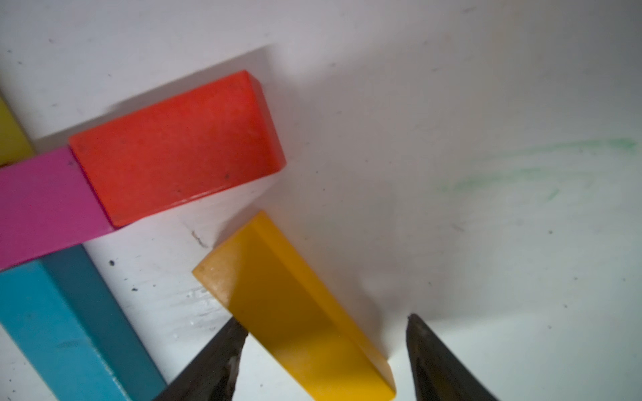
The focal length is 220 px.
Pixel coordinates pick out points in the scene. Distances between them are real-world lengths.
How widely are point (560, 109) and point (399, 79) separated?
0.059 meters

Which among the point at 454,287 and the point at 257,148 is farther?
the point at 454,287

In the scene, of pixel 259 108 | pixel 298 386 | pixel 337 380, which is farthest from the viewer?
pixel 298 386

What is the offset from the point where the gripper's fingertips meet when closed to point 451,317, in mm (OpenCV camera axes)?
(58, -2, 4)

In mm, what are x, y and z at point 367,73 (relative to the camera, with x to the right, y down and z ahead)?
(16, -40, 76)

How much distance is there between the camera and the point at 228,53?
0.243 feet

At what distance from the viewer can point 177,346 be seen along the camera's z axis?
103mm

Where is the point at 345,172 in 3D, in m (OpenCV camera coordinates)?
(0.010, -0.009, 0.084)

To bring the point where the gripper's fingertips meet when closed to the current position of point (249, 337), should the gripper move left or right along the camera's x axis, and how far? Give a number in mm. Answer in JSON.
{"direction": "left", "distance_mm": 32}

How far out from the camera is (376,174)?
8.5 centimetres

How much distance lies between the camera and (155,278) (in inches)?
3.72

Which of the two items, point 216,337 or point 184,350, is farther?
point 184,350

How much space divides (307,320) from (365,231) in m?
0.038

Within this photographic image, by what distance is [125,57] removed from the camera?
7.4 centimetres

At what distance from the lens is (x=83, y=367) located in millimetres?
88

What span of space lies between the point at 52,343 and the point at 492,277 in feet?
0.576

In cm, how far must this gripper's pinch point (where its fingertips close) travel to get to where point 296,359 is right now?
1.5

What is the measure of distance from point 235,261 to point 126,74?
0.069 meters

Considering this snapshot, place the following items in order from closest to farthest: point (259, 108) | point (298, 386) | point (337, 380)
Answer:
point (259, 108) < point (337, 380) < point (298, 386)

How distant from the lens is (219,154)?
69 millimetres

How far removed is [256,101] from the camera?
2.59 inches

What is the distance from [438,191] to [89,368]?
15.0 centimetres

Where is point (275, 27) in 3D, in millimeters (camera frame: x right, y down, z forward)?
(-14, -52, 72)

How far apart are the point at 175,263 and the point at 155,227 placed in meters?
0.016

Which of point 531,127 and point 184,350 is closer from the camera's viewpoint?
point 531,127

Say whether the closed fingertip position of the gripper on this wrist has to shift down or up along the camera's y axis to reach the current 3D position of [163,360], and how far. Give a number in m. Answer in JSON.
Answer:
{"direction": "down", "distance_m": 0.020}

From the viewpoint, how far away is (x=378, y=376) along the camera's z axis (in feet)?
0.287
